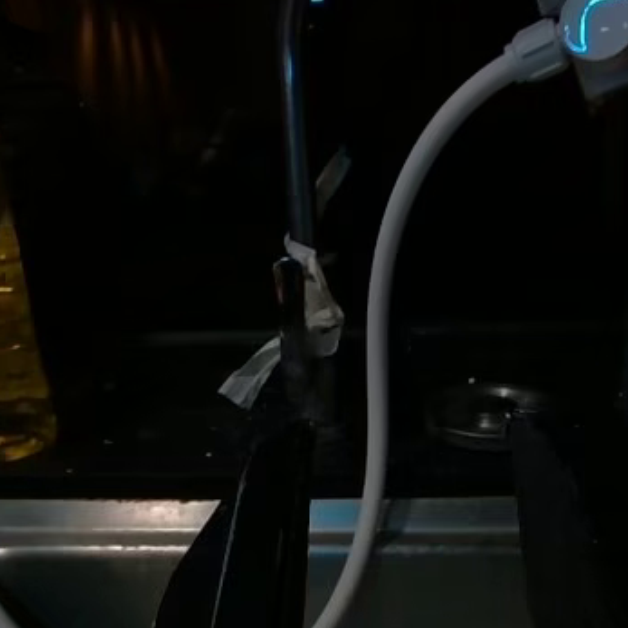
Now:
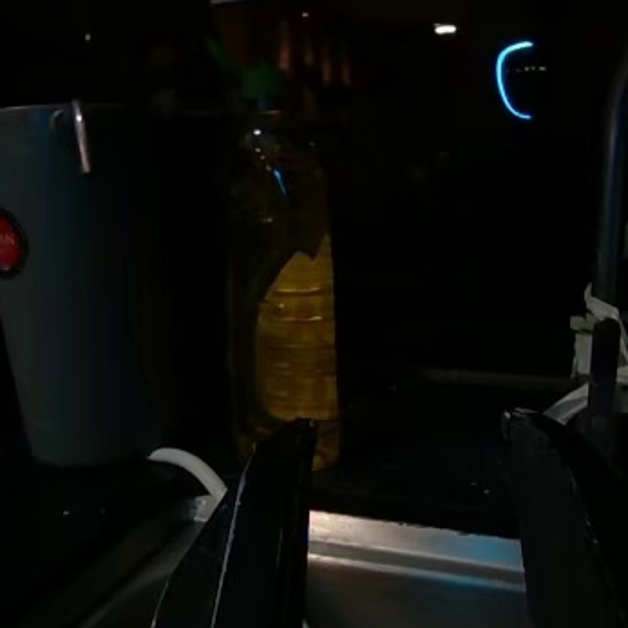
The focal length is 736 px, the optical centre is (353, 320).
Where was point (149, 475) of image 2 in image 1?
out of view
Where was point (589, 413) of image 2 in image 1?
[283, 361]
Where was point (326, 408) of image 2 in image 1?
[40, 386]
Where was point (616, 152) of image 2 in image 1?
[291, 86]
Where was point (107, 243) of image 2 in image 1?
out of view
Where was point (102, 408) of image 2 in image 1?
out of view
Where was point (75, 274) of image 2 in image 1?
out of view
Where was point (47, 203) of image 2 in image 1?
out of view
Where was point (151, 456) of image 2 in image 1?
out of view
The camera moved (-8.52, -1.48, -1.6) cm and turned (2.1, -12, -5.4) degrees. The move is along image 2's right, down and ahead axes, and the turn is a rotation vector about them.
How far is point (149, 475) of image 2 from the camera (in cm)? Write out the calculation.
Same point in image 1: out of view, so can't triangulate
Depth by eye: about 51.0 cm
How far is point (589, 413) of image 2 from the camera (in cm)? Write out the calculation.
Same point in image 1: (283, 361)
Lens distortion: small
Corrected for the turn = (283, 361) rotated by (-2.1, 12, 5.4) degrees = (433, 389)
Shift in x = 433 - 589 = -156 px
Pixels from centre = 433 - 353 = 80 px
Depth = (focal length * move right - pixels from centre * move ahead) / shift = (736 * (-8.52) - 80 * (-1.6)) / (-156) = (-6270.72 - (-128)) / (-156) = -6142.72 / (-156) = 39.4 cm
